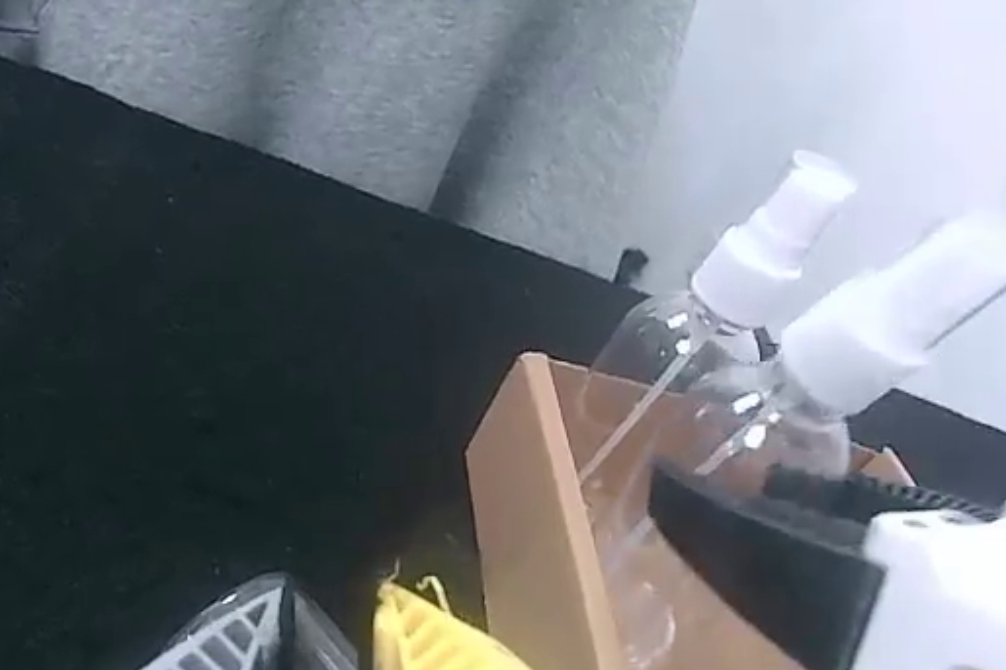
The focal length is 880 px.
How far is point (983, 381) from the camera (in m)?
0.93
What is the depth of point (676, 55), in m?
0.47
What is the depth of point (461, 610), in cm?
27.1
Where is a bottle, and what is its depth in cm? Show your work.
Location: (782, 411)
Endpoints: (748, 365), (848, 466)
Apparent size = sqrt((848 - 748)^2 + (466 - 365)^2) = 142 px
Real size ≈ 3.5 cm
Distance from the camera = focal length * real size / apparent size = 880 * 3.5 / 142 = 21.7 cm
